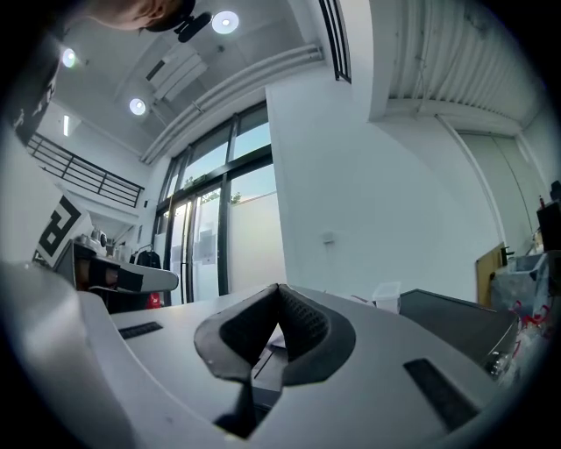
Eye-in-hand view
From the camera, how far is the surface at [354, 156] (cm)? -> About 106.9 centimetres
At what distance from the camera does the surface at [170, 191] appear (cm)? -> About 293.5 centimetres
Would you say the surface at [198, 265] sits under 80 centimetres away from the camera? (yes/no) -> No
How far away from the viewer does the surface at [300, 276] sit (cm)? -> About 98.8 centimetres
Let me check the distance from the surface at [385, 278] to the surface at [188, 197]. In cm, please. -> About 311.2 centimetres
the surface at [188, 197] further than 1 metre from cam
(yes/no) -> Yes
